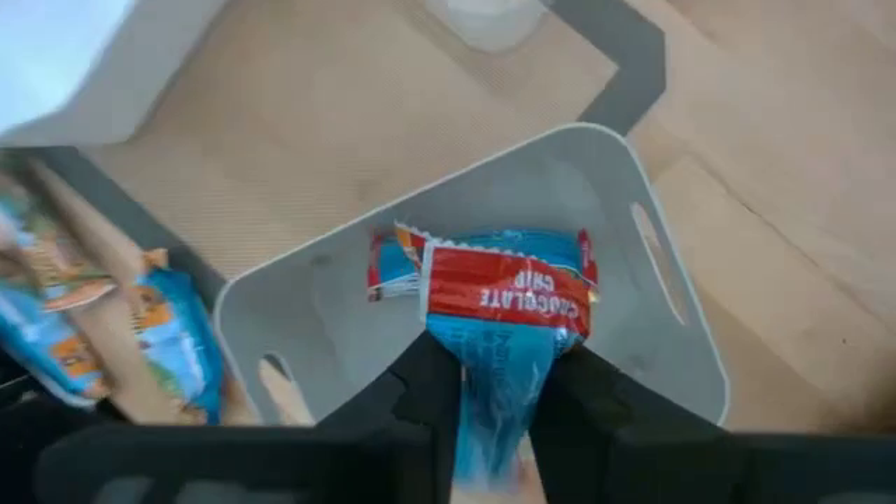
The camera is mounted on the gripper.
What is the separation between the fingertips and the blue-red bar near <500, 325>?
0.036 metres

